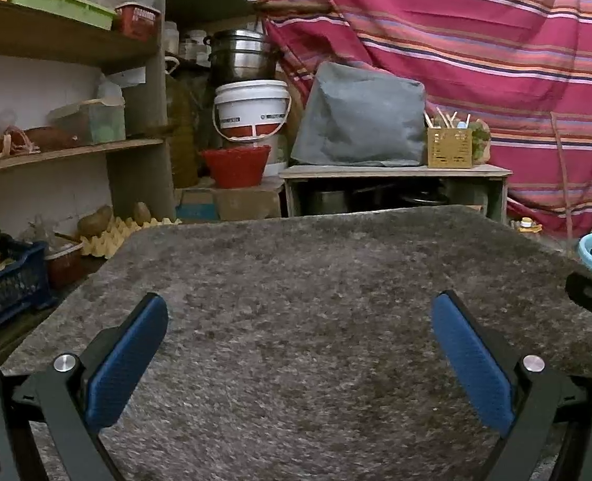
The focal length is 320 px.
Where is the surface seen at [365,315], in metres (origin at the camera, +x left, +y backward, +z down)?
(-0.073, -0.331, 0.080)

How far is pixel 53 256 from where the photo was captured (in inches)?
21.80

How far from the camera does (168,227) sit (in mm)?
649

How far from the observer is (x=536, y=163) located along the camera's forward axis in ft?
3.94

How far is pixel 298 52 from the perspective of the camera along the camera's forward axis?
126.2 centimetres

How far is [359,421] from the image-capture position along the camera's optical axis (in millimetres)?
198

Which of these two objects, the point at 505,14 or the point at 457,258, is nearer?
the point at 457,258

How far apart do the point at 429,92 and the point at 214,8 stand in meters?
1.00

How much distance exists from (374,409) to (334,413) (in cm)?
2.8

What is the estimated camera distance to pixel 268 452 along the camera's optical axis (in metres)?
0.18

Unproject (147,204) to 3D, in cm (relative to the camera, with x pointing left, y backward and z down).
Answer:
(49.2, -98.8, -11.0)

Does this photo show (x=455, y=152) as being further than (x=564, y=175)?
No

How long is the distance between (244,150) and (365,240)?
59.5cm

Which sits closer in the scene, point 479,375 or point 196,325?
point 479,375

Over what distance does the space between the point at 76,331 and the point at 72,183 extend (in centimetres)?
73.8

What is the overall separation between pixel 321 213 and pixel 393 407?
96.9 centimetres

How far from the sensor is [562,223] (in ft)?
4.04

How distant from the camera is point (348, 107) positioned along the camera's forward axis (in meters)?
1.02

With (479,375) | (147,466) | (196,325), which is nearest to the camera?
(479,375)

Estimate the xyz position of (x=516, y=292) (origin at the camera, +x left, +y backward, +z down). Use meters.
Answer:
(-0.255, -0.312, 0.068)

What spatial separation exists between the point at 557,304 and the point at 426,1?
135.1 cm

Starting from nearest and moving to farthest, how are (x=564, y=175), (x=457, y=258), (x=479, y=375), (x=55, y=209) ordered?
(x=479, y=375) < (x=457, y=258) < (x=55, y=209) < (x=564, y=175)

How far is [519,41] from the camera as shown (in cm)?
101.8
